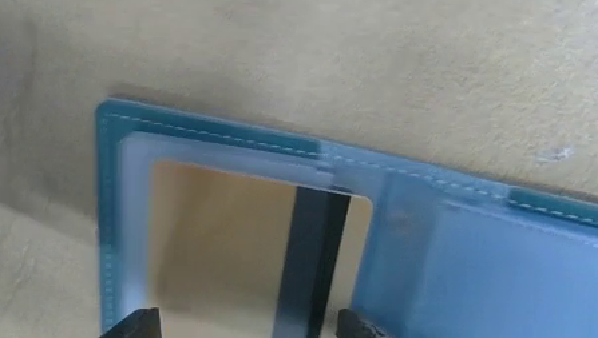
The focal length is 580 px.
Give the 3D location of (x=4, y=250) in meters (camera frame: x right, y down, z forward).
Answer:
(-0.096, 0.026, 0.180)

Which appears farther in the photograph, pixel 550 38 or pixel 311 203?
pixel 311 203

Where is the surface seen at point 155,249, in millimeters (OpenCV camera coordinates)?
(-40, 22, 159)

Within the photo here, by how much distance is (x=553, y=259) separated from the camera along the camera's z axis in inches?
5.09

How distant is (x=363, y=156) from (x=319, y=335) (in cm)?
5.1

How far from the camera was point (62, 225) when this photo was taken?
17.0 centimetres

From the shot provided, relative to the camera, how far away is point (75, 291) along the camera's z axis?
0.18 meters

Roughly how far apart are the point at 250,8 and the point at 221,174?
0.04m

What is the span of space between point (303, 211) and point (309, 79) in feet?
0.10

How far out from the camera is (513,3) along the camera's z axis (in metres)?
0.12

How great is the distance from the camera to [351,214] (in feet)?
0.46

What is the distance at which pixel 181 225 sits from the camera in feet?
0.51

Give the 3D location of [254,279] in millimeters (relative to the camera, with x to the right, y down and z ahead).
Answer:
(-12, 30, 152)

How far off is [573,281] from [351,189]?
0.05 metres

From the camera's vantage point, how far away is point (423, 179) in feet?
0.44

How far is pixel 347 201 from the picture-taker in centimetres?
13.9

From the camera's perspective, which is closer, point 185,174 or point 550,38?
point 550,38

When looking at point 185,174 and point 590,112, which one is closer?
point 590,112

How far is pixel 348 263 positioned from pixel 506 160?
0.142 ft

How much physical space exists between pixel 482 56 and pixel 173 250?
9.1cm

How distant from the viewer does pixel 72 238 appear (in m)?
0.17
